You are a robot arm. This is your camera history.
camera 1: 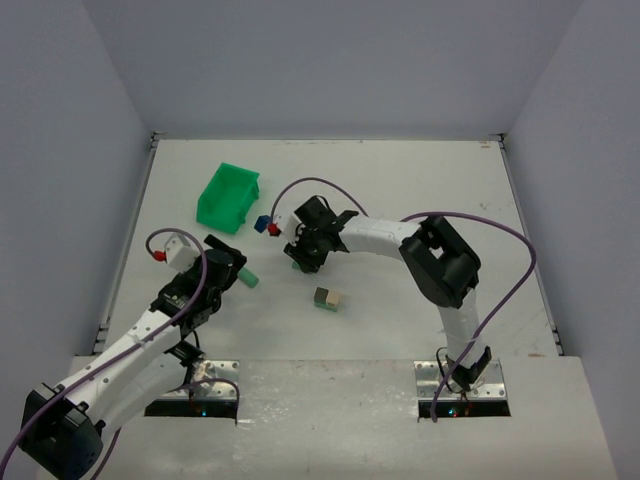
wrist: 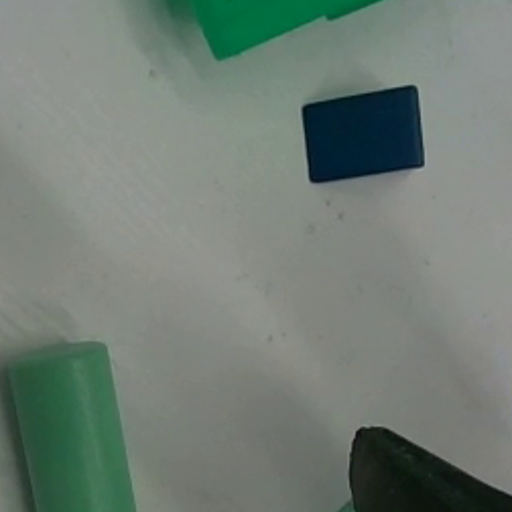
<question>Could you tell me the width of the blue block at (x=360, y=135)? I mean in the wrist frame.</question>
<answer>2.8 cm</answer>
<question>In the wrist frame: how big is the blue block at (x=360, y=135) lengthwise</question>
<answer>4.1 cm</answer>
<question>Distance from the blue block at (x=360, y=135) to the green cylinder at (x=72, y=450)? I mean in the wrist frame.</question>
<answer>16.1 cm</answer>
